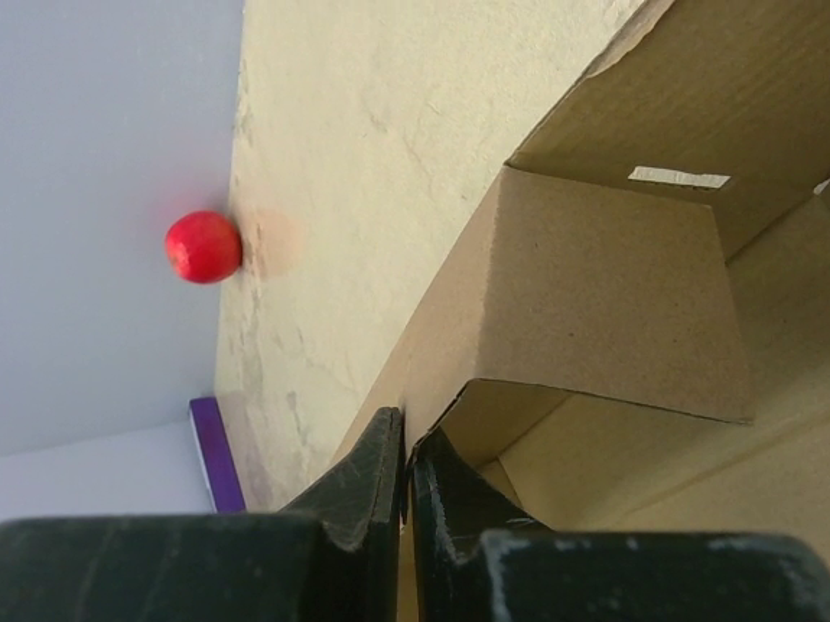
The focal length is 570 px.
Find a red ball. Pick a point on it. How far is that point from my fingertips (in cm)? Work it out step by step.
Where the fingertips would meet: at (407, 423), depth ~ 14.9 cm
Red ball: at (204, 241), depth ~ 58.3 cm
Forward = object depth - fingertip depth = 58.3 - 14.9 = 43.4 cm
Right of the fingertips ~ -21.3 cm
Down from the fingertips ~ -13.5 cm
Distance = sqrt(forward**2 + right**2 + down**2) = sqrt(43.4**2 + (-21.3)**2 + (-13.5)**2) = 50.2 cm
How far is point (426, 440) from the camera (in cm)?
11.6
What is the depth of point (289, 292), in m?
0.504
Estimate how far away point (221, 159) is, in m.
0.593
